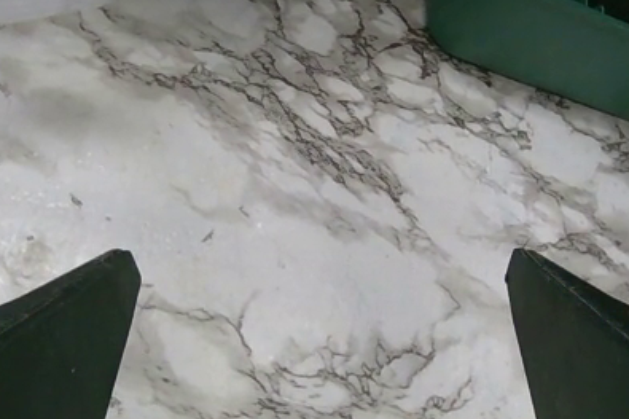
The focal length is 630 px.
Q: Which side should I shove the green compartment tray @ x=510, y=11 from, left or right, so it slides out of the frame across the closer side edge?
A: Left
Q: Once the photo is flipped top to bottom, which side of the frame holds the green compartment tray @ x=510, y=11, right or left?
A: Right
